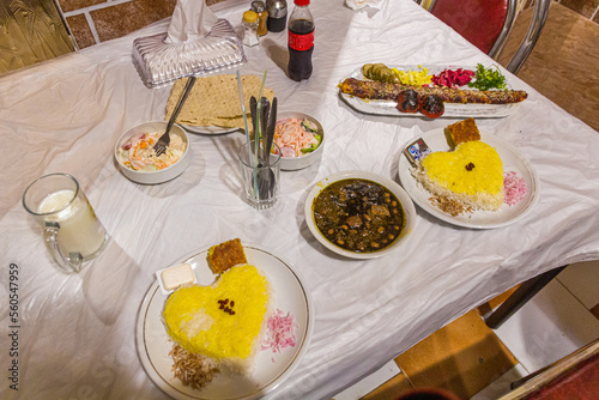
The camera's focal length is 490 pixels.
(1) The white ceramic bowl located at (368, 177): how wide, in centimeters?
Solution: 15.8 cm
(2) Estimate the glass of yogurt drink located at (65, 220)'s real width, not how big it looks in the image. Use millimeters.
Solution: 69 mm
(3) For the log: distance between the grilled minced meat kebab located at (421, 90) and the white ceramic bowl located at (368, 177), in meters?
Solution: 0.246 m
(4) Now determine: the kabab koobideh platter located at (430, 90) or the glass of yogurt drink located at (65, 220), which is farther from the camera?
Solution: the kabab koobideh platter
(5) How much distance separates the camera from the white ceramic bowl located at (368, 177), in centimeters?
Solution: 73.3 cm
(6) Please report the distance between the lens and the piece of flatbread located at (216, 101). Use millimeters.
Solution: 842 mm
